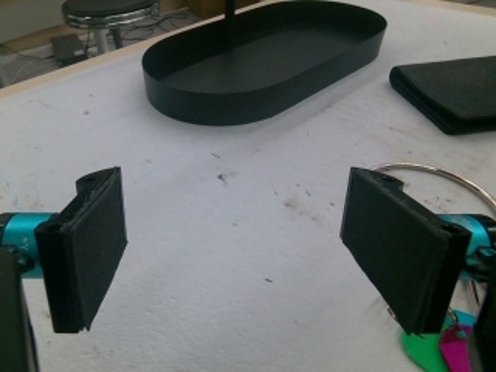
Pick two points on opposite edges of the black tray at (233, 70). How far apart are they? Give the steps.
Physical size ≈ 24.3 cm
Edge pixels: (145, 72), (377, 53)
Size in pixels = sqrt((377 - 145)^2 + (72 - 53)^2) = 233 px
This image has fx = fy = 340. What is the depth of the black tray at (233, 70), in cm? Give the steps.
Distance = focal length * physical size / size in pixels = 340 * 24.3 / 233 = 35.5 cm
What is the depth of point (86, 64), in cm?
40.2
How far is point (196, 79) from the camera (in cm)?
34.6
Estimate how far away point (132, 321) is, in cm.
16.1
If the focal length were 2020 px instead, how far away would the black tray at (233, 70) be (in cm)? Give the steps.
Distance = focal length * physical size / size in pixels = 2020 * 24.3 / 233 = 210.7 cm
